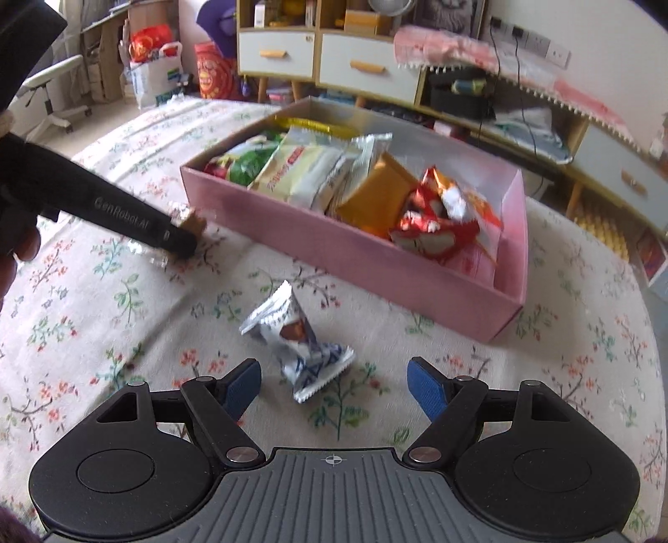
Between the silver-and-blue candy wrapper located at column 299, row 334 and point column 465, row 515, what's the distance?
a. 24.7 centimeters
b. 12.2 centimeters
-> b. 12.2 centimeters
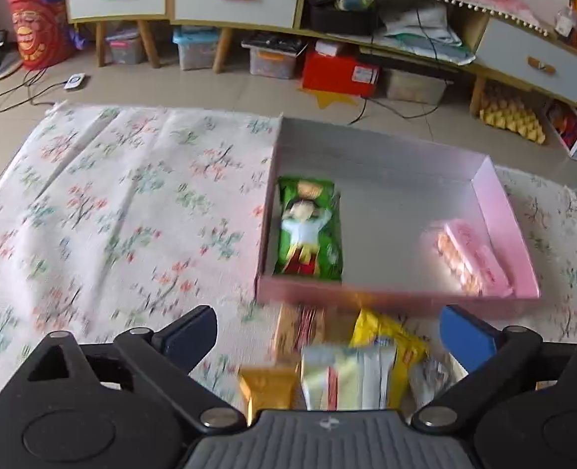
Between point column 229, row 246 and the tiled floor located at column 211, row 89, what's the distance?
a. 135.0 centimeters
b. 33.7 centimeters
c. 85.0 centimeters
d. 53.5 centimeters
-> c. 85.0 centimeters
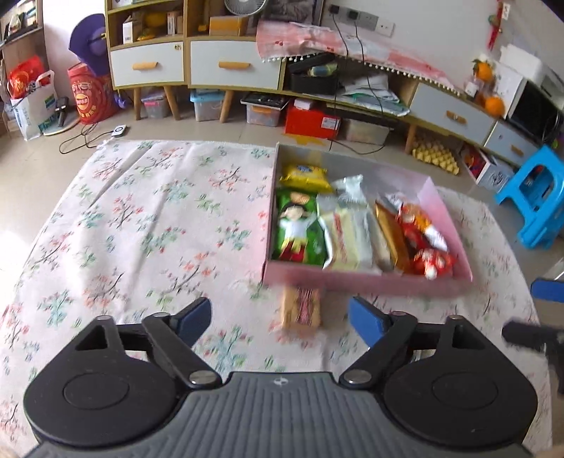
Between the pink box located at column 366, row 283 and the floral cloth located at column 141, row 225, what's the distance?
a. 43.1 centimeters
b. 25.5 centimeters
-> b. 25.5 centimeters
